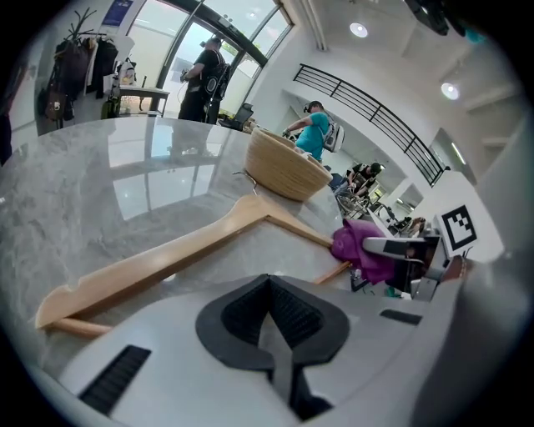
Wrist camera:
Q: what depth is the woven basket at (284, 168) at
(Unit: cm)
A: approx. 22.7 cm
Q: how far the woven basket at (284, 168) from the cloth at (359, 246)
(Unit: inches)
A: approx. 7.9 in
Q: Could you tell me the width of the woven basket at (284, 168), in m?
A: approx. 0.096 m
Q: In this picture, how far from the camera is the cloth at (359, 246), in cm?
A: approx. 19.4 cm
